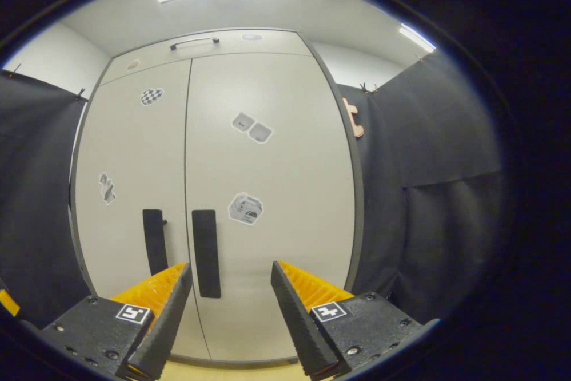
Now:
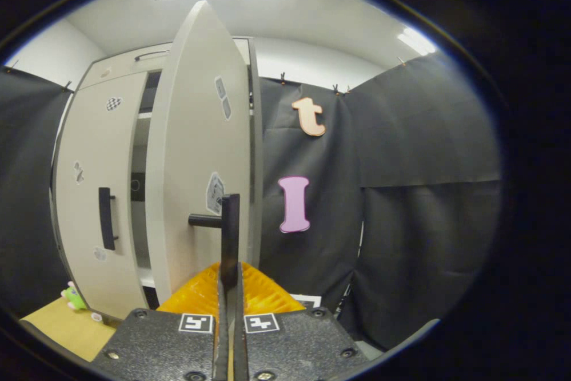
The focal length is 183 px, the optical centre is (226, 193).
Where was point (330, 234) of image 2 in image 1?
[377, 238]
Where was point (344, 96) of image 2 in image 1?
[373, 95]
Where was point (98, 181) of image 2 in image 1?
[138, 200]
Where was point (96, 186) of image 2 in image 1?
[138, 207]
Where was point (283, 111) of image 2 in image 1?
hidden
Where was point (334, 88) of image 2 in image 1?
[362, 87]
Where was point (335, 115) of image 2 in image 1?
[369, 114]
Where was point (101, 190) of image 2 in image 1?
[147, 212]
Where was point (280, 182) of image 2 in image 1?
hidden
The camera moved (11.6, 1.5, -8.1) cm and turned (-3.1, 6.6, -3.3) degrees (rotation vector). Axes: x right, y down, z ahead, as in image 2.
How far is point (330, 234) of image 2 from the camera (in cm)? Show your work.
Match in image 1: (377, 238)
Lens distortion: too large to triangulate
Depth: about 86.1 cm
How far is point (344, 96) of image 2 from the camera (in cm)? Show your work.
Match in image 1: (373, 95)
Lens distortion: too large to triangulate
Depth: about 85.3 cm
